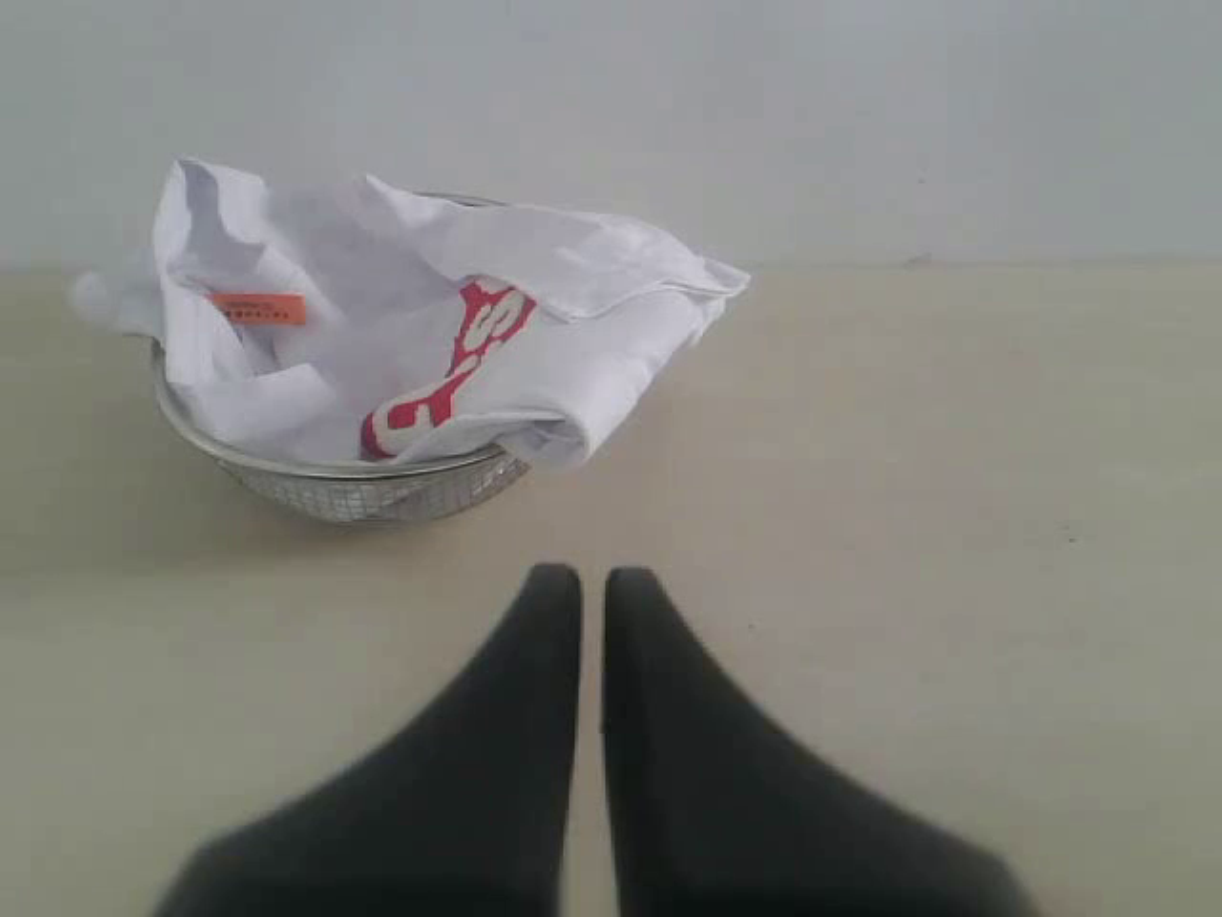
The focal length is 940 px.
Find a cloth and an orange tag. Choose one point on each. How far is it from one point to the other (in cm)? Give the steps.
Cloth: pixel (461, 329), depth ≈ 46.7 cm
Orange tag: pixel (243, 306), depth ≈ 45.2 cm
Gap across the image ≈ 10.2 cm
Depth gap = 46.7 − 45.2 = 1.5 cm
Distance = √(gap across the image² + depth gap²) = √(10.2² + 1.5²) = 10.3 cm
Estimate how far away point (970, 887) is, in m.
0.051
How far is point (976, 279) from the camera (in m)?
0.695
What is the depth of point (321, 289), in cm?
46.0
